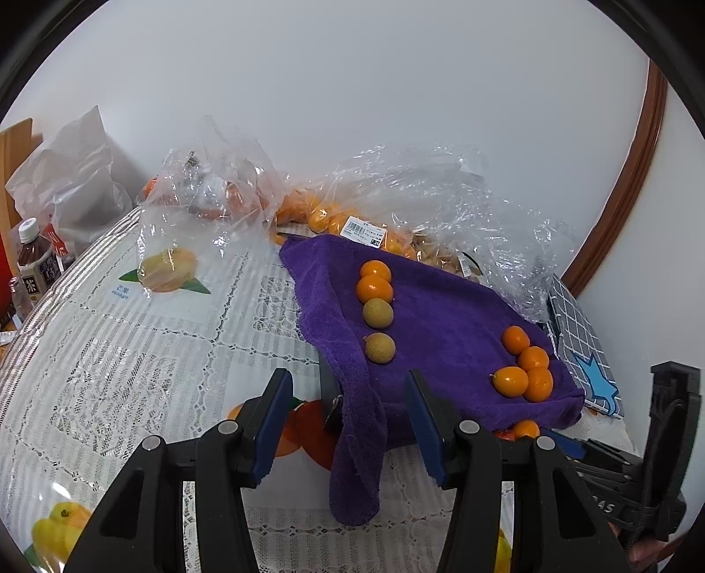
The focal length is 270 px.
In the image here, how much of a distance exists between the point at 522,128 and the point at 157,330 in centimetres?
62.7

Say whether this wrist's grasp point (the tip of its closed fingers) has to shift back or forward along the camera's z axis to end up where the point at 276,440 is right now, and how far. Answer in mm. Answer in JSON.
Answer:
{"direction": "back", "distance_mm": 47}

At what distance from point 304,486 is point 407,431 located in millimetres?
68

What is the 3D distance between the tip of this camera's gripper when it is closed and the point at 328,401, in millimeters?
41

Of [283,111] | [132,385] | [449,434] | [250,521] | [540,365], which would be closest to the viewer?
[449,434]

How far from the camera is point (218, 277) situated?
226 millimetres

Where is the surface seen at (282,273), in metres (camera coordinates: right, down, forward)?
(-0.068, -0.033, 0.270)

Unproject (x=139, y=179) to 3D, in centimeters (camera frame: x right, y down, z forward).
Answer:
(-39.0, -23.5, 35.2)

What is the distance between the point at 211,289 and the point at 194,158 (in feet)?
0.564

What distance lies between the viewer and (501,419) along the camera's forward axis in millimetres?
173

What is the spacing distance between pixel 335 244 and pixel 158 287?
183mm

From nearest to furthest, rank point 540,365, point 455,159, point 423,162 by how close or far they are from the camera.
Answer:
point 540,365, point 455,159, point 423,162

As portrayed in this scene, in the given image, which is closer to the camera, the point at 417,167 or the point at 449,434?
the point at 449,434

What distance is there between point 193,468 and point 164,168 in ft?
1.056

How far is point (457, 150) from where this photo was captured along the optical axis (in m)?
0.312

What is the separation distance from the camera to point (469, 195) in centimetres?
40.6

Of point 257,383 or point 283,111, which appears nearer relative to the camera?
point 257,383

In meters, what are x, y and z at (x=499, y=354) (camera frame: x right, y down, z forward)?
(0.184, 0.059, 0.293)

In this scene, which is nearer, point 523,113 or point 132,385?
point 132,385

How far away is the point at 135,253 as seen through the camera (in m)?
0.199

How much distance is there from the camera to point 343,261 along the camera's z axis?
0.288 metres

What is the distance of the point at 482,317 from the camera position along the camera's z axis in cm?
35.2

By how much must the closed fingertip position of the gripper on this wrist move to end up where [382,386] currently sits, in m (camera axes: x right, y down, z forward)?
(0.025, 0.026, 0.066)

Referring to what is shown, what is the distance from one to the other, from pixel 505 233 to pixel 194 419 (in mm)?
467

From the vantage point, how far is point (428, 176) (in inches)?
15.84

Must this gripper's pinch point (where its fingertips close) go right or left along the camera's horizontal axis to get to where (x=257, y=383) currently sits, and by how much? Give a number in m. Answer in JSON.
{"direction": "left", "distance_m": 0.059}

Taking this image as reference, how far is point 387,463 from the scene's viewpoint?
0.499ft
